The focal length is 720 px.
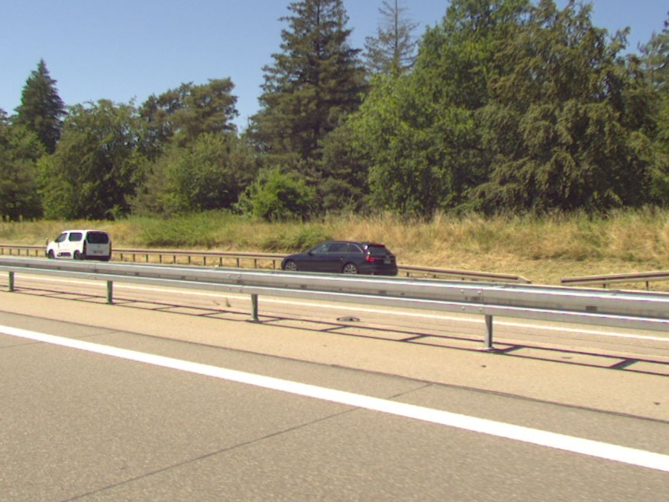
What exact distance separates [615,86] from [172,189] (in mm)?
34179

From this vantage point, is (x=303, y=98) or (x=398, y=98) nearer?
(x=398, y=98)

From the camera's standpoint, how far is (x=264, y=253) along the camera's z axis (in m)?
40.0

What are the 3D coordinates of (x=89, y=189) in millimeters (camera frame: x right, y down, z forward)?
(-26000, -6308, 75454)

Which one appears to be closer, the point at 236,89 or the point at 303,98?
the point at 303,98

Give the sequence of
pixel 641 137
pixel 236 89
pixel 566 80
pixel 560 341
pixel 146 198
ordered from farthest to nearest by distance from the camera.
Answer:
pixel 236 89
pixel 146 198
pixel 566 80
pixel 641 137
pixel 560 341

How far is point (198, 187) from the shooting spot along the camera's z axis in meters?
58.8

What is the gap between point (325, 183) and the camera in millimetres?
55832

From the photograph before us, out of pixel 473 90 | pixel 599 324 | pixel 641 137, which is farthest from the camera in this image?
pixel 473 90

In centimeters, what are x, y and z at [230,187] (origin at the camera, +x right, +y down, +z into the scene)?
(-907, -533, 6224)

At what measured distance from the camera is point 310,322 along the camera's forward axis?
36.8 feet

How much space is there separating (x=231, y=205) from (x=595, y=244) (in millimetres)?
39199

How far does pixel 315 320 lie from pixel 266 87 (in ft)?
183

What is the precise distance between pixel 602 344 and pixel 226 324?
17.5 ft

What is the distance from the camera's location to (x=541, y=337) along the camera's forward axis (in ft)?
32.9

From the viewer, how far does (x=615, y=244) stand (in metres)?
28.5

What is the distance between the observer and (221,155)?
6191cm

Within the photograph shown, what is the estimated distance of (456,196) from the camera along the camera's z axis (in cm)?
4529

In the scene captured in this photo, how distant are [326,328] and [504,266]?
20.9 m

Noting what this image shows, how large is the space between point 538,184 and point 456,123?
6.33 metres

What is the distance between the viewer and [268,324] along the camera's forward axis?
11.1 m

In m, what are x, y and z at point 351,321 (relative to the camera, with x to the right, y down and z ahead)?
(0.26, 1.11, 11.83)
